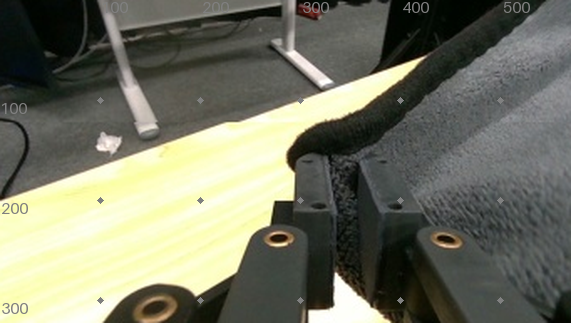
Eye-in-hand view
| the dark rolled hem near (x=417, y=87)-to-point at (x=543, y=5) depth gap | 0.03 m. |
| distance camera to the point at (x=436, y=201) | 0.11 m. |
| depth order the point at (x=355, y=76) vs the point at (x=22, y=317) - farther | The point at (x=355, y=76). |
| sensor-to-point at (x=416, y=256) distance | 0.07 m. |
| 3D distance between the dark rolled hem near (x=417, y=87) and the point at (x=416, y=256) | 0.06 m. |
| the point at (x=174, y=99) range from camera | 1.48 m. |
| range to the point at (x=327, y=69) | 1.74 m. |
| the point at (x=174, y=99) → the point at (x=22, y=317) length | 1.32 m. |
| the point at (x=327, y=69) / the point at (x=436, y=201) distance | 1.70 m. |
